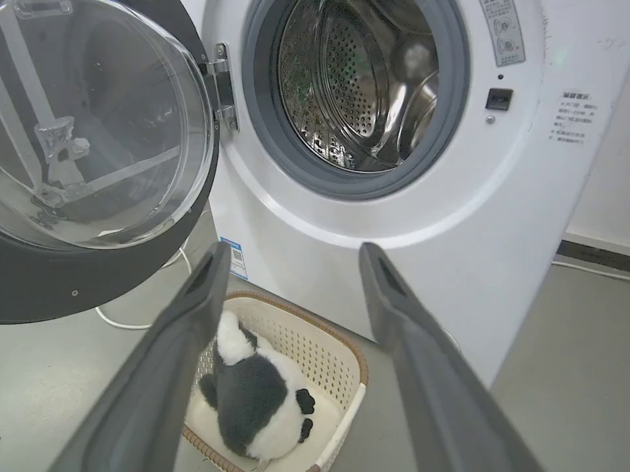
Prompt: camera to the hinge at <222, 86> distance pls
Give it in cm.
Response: Roughly 54 centimetres from the viewpoint.

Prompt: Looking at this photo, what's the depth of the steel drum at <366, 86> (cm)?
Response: Somewhere near 78 centimetres.

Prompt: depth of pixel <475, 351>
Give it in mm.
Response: The depth is 518 millimetres.

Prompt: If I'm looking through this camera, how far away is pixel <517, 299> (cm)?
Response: Its depth is about 43 centimetres.

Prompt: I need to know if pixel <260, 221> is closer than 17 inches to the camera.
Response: No.

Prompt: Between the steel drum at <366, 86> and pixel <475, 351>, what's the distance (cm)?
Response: Roughly 61 centimetres.

